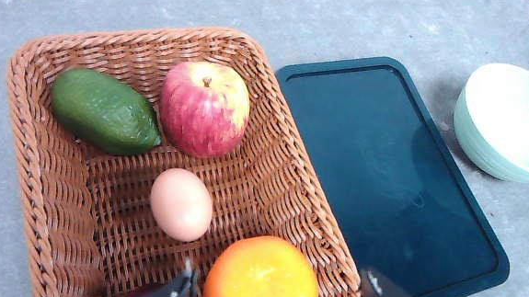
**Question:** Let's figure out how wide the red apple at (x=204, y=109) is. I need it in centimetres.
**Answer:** 6.9 centimetres.

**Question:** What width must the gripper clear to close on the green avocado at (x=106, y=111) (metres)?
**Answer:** 0.053 metres.

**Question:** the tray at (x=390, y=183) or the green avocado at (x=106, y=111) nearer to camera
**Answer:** The green avocado.

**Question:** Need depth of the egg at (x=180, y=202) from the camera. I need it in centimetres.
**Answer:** 29.9 centimetres.

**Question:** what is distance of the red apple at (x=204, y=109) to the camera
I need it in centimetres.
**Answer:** 30.7 centimetres.

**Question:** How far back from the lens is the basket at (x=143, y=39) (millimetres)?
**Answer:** 342 millimetres.

